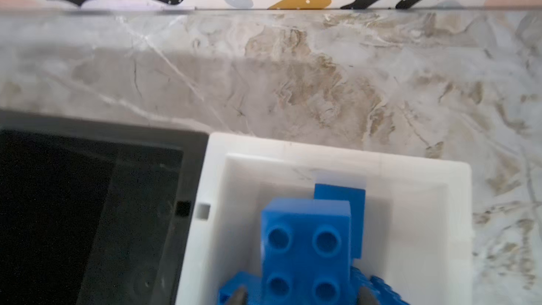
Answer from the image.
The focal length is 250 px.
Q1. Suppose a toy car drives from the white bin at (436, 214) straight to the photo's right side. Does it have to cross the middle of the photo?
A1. no

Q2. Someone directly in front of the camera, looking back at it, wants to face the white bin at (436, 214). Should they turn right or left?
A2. left

